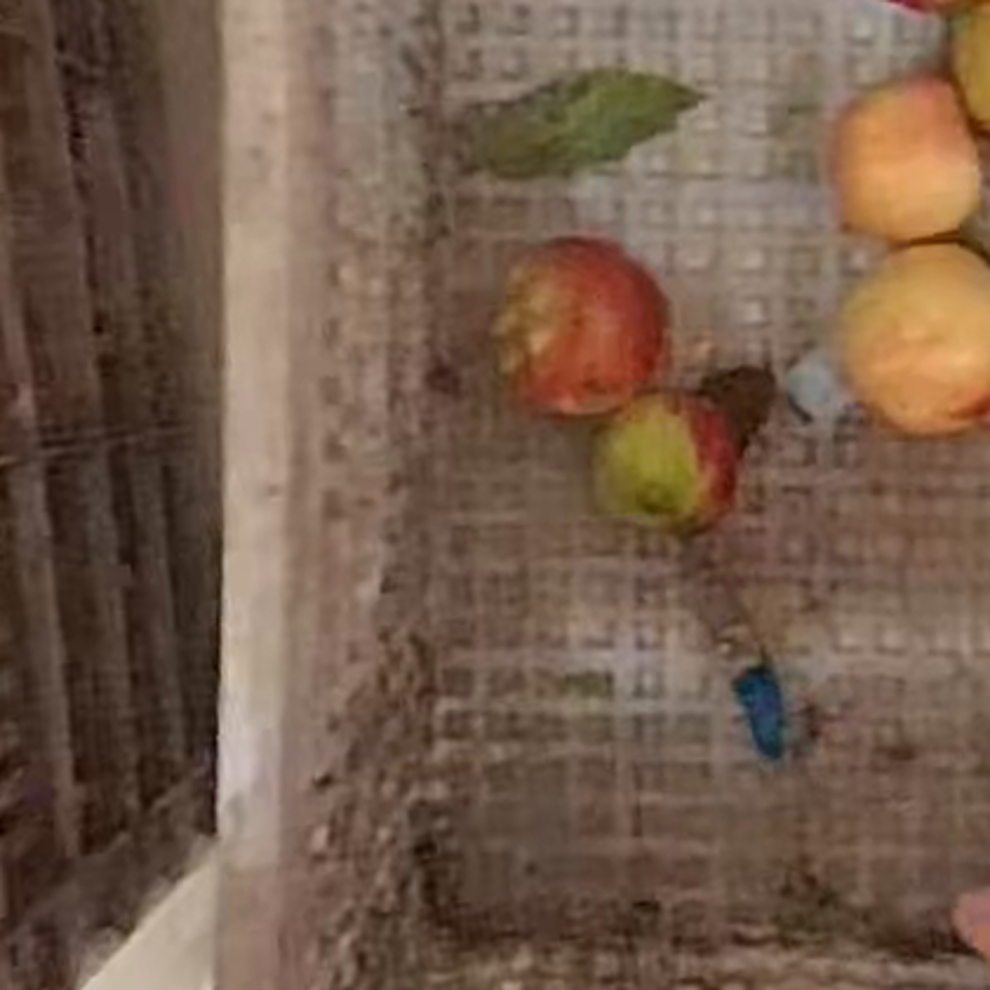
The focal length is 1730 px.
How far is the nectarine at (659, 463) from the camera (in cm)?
65.9
